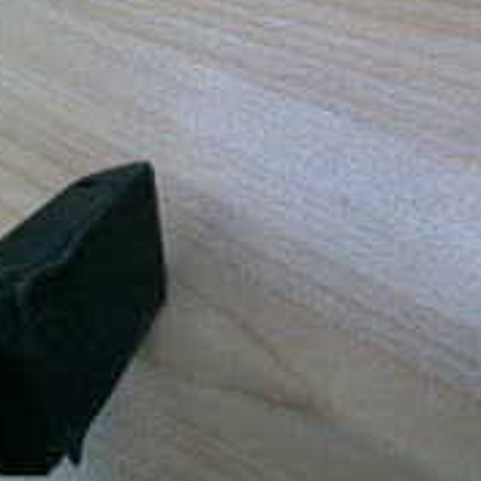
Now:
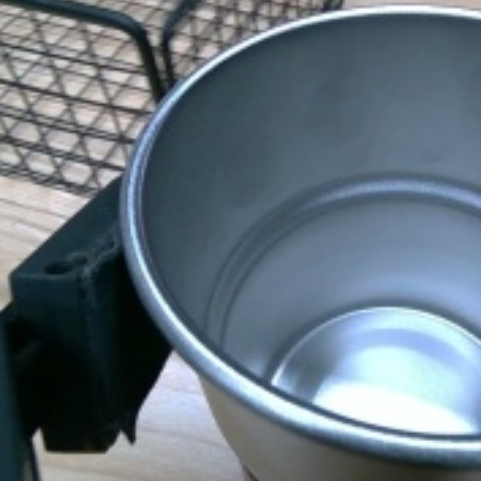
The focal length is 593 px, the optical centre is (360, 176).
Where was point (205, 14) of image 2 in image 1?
out of view
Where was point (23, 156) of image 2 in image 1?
out of view
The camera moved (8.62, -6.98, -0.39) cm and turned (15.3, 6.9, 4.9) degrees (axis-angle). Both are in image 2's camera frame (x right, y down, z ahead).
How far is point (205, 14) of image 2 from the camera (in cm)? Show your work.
Same point in image 1: out of view, so can't triangulate
Depth by eye ≈ 26.6 cm
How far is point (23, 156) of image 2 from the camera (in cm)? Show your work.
Same point in image 1: out of view, so can't triangulate
Depth by eye ≈ 20.2 cm
